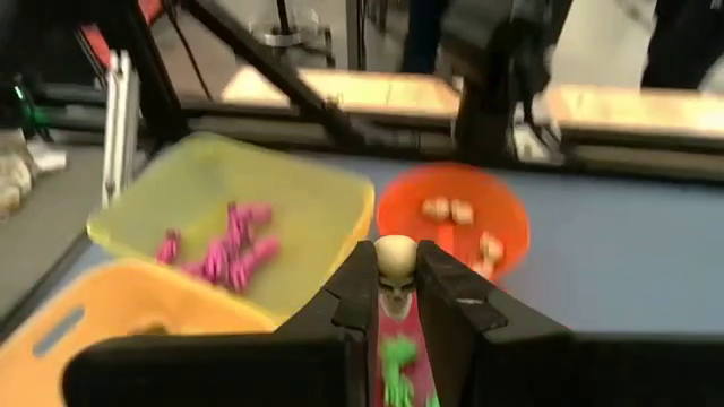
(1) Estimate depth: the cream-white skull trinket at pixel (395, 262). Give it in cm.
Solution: ~10.1 centimeters
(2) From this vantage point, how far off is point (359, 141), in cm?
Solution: ~39.9 centimeters
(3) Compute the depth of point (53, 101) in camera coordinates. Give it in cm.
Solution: ~49.1 centimeters
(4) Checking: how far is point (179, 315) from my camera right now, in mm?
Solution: ~277 millimeters
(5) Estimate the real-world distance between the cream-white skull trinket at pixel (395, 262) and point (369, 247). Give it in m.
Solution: ~0.008 meters
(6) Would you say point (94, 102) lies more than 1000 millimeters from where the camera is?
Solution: no
